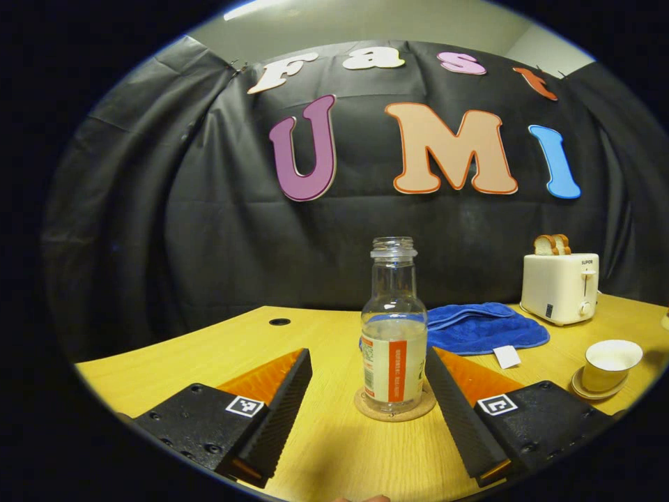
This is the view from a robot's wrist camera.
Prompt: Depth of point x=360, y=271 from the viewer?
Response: 0.552 meters.

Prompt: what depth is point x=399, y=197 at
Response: 0.509 meters.

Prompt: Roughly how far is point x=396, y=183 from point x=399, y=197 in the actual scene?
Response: 0.042 meters.

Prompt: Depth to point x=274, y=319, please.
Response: 0.506 meters.

